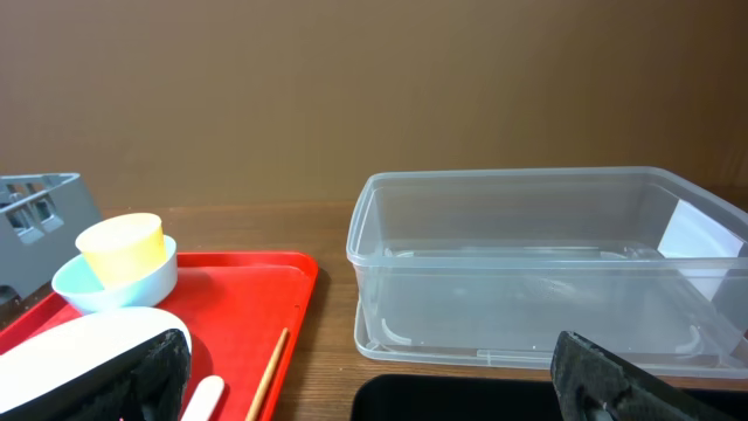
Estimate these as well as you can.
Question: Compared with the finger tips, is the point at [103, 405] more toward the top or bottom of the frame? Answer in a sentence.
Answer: The point at [103, 405] is closer to the bottom edge than the finger tips.

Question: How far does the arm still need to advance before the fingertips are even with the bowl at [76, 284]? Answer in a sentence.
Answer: The gripper's remaining advance to be level with the bowl at [76, 284] is 24.7 cm.

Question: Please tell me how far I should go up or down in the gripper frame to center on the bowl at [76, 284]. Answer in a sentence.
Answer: For the arm to point straight at the bowl at [76, 284], its up/down shift in the tool frame is 16.1 cm down.

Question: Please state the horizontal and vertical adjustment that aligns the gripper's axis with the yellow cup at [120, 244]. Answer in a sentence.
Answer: The sideways and vertical offset from the gripper's axis to the yellow cup at [120, 244] is 24.3 cm to the left and 11.1 cm down.

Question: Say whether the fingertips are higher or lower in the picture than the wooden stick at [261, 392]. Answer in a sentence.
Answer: The fingertips are higher in the picture.

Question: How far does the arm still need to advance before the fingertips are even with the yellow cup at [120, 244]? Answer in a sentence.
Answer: The gripper's remaining advance to be level with the yellow cup at [120, 244] is 24.2 cm.

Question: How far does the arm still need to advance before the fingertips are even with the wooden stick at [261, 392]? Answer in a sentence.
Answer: The gripper's remaining advance to be level with the wooden stick at [261, 392] is 13.9 cm.

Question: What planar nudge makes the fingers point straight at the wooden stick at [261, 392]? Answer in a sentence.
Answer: Lining up the fingers on the wooden stick at [261, 392] means moving them 8.8 cm to the left and 18.5 cm down.

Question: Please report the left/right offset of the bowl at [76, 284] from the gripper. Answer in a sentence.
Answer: With respect to the gripper tips, the lateral displacement of the bowl at [76, 284] is 30.6 cm to the left.

